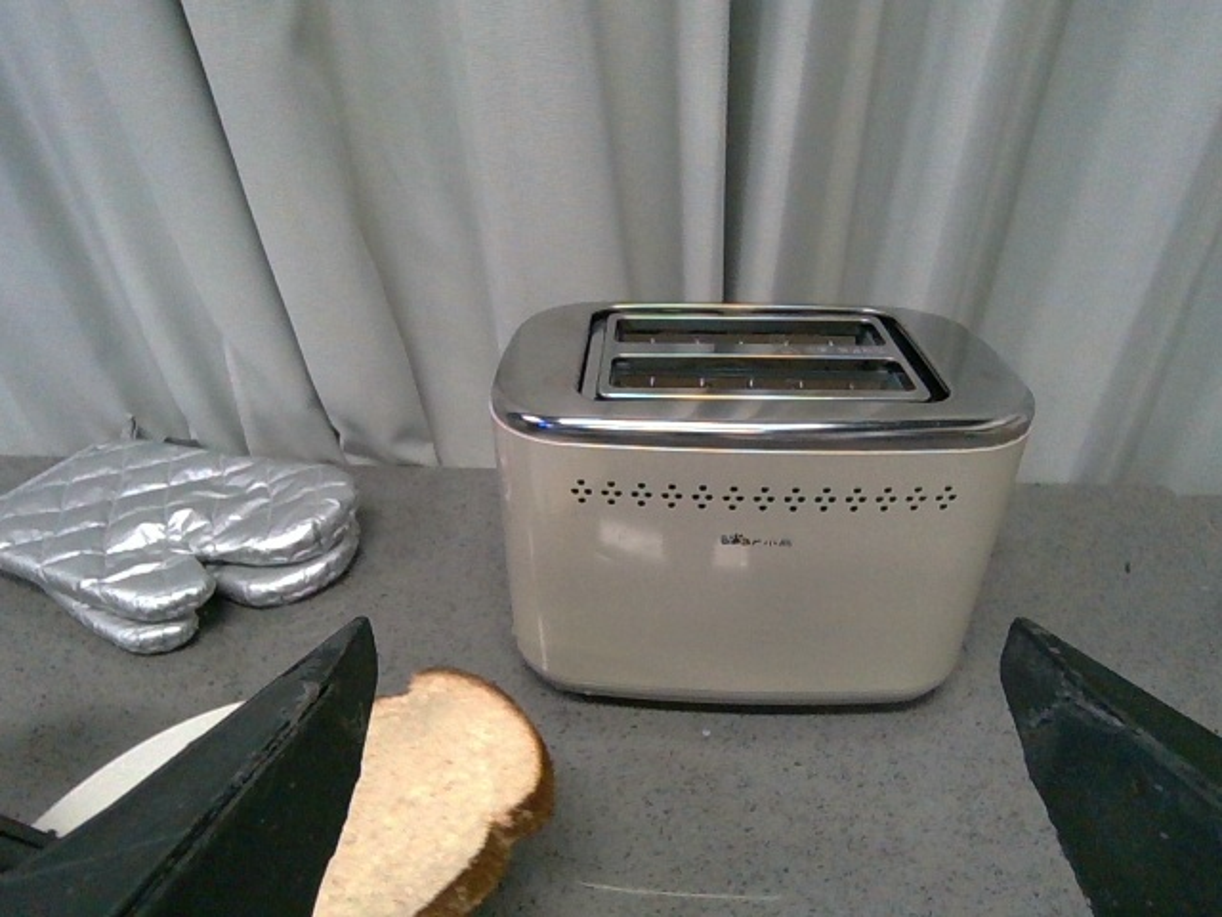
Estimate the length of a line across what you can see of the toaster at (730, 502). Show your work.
Physical span ≈ 23.2 cm
Edge pixels: (502, 497), (1002, 510)
Span in the image = √((1002 - 502)² + (510 - 497)²) = 500 px
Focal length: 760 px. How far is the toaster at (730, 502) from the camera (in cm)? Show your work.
Distance = focal length · physical span / span in the image = 760 · 23.2 / 500 = 35.3 cm
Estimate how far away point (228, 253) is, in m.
0.532
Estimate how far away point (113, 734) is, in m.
0.408
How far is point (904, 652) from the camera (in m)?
0.388
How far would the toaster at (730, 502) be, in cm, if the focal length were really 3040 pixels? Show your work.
Distance = focal length · physical span / span in the image = 3040 · 23.2 / 500 = 141.1 cm
